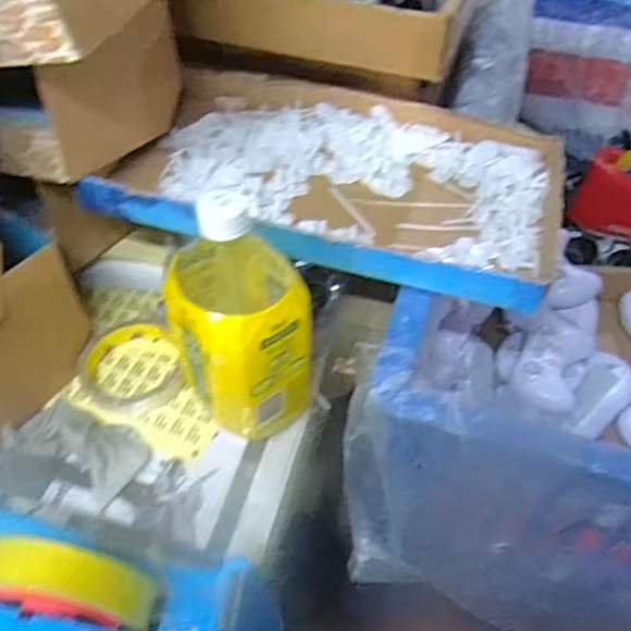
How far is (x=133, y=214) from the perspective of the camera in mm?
476

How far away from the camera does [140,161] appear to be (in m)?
0.537

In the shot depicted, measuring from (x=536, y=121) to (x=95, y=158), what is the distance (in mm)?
789

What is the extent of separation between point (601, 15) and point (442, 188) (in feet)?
1.973

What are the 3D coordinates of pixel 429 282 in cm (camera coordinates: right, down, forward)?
(8.3, -2.4, 44.3)

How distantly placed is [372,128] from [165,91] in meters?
0.186

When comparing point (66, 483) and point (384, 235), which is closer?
point (66, 483)

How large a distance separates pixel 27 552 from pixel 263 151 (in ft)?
1.192

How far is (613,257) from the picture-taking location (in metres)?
0.875

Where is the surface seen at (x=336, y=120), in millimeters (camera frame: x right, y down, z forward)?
(20, -181, 563)

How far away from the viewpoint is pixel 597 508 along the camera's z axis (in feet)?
1.365

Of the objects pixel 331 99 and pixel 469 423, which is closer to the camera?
pixel 469 423

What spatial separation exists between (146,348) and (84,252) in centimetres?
13.4

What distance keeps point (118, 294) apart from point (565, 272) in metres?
0.524

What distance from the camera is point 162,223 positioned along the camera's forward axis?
0.480 m

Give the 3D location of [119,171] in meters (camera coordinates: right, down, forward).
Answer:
(-0.170, -0.125, 0.525)

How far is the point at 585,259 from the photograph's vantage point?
0.874 metres

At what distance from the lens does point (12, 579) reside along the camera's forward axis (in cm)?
30.6

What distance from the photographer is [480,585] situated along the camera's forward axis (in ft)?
1.831

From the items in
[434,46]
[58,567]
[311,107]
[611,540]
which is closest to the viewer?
[58,567]

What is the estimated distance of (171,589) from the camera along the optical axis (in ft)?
1.125

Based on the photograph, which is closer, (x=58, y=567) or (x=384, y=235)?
(x=58, y=567)

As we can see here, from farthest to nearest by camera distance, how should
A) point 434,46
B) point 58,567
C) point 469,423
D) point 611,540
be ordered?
1. point 434,46
2. point 611,540
3. point 469,423
4. point 58,567
